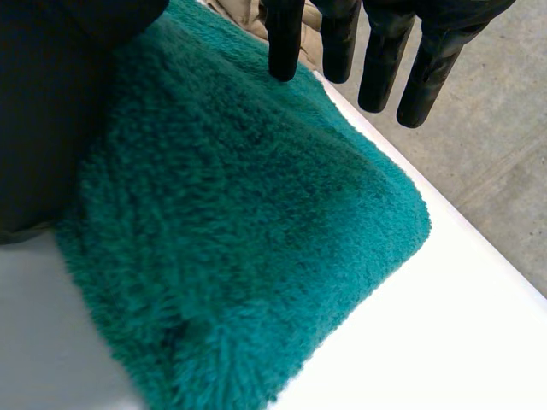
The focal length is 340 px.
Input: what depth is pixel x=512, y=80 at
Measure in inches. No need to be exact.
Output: 23in
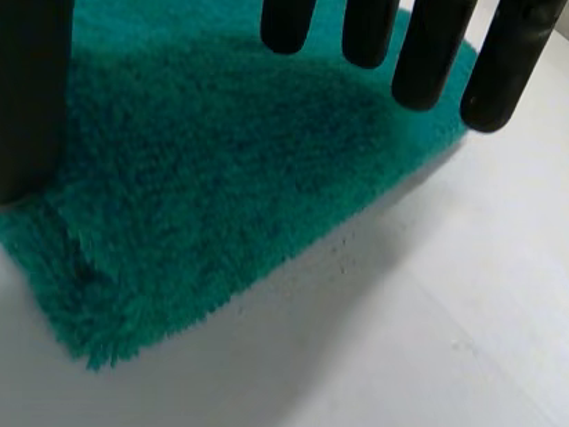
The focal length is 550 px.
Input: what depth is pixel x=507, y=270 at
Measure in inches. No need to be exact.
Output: 9in
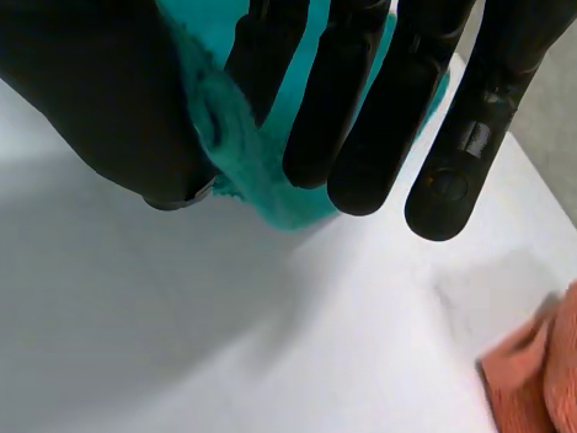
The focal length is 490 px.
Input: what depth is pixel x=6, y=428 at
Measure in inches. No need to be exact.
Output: 4in
